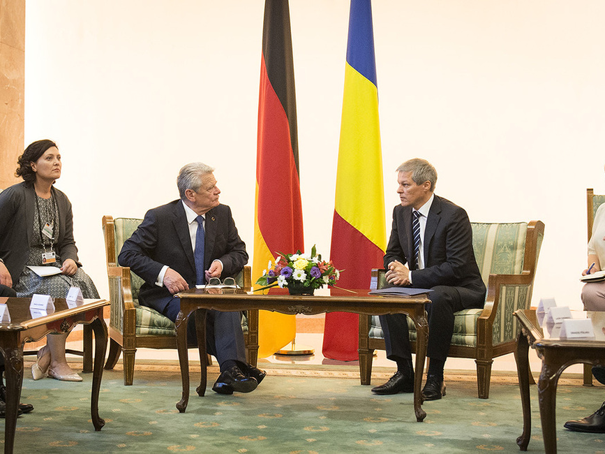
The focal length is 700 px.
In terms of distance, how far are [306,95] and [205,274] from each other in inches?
109

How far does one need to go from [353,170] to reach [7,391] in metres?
3.06

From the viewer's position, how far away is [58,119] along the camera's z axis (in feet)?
20.8

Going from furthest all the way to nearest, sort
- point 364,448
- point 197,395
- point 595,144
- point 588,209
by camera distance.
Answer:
1. point 595,144
2. point 588,209
3. point 197,395
4. point 364,448

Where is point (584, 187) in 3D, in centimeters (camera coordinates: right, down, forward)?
(237, -33, 584)

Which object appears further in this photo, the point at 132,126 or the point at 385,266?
the point at 132,126

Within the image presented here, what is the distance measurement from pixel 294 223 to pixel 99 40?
9.45 ft

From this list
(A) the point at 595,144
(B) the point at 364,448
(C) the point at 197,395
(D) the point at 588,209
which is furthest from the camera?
(A) the point at 595,144

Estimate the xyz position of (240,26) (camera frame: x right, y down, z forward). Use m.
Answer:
(-0.56, -1.81, 6.28)

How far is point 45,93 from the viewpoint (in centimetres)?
634

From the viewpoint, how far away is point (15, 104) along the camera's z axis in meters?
5.38

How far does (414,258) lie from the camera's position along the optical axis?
3.91m

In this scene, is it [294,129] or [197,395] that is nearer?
[197,395]

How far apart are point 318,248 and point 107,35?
8.91 feet

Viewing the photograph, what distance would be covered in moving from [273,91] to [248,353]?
6.17 feet

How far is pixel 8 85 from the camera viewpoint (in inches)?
209

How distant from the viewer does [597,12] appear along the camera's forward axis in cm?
585

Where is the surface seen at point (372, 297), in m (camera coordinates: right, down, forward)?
(0.31, 0.31, 3.07)

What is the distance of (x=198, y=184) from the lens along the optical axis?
385 centimetres

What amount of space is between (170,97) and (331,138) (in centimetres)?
150

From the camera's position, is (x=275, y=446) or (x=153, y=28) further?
(x=153, y=28)

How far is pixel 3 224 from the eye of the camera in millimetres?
3921

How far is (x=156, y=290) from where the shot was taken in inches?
151
